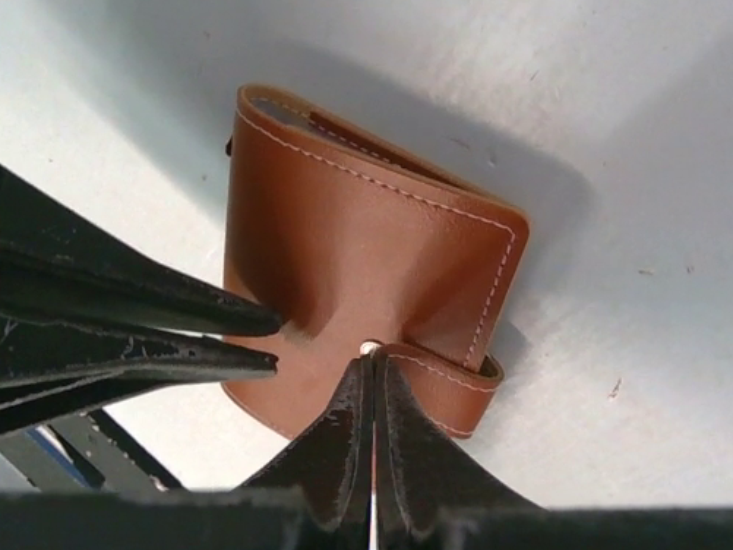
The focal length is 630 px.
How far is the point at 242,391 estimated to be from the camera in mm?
200

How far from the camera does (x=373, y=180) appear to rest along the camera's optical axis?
140 mm

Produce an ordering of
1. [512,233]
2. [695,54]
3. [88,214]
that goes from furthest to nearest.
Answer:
[88,214] > [512,233] > [695,54]

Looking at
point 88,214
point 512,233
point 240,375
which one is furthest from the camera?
point 88,214

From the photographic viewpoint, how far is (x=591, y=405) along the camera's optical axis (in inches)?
6.20

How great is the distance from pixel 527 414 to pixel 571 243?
0.05m

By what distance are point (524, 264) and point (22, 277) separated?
4.23 inches

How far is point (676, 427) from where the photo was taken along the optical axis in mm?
148

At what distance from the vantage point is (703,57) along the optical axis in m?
0.11

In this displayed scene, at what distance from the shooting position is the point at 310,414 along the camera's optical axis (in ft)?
0.61

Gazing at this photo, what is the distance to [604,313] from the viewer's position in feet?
0.47

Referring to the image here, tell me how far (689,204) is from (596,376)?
50mm

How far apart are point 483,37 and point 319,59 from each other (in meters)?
0.04

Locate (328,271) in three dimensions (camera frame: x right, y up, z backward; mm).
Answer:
(-9, 1, -156)

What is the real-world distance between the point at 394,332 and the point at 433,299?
0.02 meters

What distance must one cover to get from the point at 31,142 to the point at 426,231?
15.6 cm

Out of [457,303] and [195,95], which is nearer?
[457,303]

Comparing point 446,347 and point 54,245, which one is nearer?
point 54,245

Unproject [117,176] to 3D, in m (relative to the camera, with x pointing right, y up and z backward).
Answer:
(-0.080, 0.032, -0.206)

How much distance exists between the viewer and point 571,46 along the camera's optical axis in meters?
0.12

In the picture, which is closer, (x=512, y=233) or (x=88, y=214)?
(x=512, y=233)

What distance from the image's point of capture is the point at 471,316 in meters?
0.14

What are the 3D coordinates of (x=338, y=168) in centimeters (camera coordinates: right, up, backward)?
(-0.6, 2.4, -14.2)
